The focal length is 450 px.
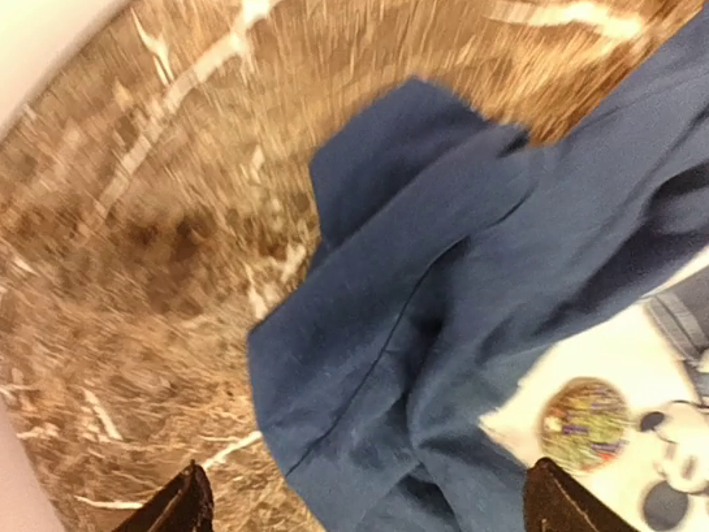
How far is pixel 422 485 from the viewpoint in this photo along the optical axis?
0.593ft

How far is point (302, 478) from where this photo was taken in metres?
0.193

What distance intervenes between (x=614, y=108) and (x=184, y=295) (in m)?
0.229

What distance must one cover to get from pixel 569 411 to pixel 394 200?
120mm

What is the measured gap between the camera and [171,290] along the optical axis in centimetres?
23.6

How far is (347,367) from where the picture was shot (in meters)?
0.181

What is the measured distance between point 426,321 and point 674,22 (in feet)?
0.650

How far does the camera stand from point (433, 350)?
17.1 centimetres

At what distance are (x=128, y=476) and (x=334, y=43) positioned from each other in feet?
0.967

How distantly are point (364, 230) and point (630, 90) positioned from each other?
127 millimetres

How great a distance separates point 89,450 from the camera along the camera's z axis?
26.0cm

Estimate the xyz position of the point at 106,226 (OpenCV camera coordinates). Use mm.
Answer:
(-156, -24, 250)

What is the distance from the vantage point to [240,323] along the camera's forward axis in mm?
224

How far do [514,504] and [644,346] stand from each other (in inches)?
3.53

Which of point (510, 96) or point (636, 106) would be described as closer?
point (636, 106)

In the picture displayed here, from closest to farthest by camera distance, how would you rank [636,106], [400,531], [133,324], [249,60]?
[636,106], [400,531], [249,60], [133,324]

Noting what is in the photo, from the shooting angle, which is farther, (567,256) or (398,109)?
(398,109)

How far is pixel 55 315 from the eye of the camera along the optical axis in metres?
0.266

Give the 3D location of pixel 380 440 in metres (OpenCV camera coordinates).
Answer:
(0.011, 0.073, 0.178)

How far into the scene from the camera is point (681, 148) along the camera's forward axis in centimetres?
15.1

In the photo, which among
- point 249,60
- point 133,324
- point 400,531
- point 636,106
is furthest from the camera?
point 133,324

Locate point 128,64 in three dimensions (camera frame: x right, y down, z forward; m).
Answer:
(-0.150, -0.132, 0.248)

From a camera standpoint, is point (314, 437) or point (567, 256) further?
point (314, 437)
